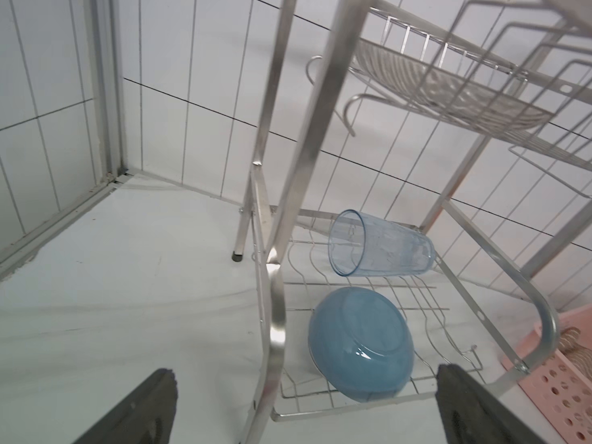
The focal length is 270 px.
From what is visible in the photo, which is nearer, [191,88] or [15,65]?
[15,65]

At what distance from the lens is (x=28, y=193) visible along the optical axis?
0.348m

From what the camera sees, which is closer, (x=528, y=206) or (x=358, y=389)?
(x=358, y=389)

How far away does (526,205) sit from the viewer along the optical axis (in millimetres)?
520

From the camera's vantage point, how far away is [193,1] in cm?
37.5

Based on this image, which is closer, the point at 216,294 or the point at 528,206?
the point at 216,294

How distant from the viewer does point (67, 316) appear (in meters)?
0.271

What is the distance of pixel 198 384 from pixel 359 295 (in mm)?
181

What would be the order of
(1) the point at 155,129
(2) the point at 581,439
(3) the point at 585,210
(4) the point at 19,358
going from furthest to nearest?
(1) the point at 155,129 → (2) the point at 581,439 → (3) the point at 585,210 → (4) the point at 19,358

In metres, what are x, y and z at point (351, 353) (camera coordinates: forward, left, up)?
(0.243, -0.050, -0.110)

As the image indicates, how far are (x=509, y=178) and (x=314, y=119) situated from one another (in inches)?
20.04

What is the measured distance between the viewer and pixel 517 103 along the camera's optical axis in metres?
0.156

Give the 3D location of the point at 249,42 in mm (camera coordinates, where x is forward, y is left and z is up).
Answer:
(398, 68, 248)

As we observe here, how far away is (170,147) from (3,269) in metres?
0.276

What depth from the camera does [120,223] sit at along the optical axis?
15.15 inches

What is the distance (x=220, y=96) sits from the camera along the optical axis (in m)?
0.440

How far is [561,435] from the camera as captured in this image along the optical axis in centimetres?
35.2

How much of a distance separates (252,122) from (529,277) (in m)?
0.435

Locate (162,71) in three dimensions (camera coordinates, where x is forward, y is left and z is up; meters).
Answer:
(0.423, 0.209, 0.222)

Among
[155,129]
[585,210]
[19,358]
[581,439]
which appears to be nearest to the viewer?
[19,358]

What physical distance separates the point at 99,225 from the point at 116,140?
16.2 cm

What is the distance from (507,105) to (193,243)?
375mm

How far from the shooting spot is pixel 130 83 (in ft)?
1.426
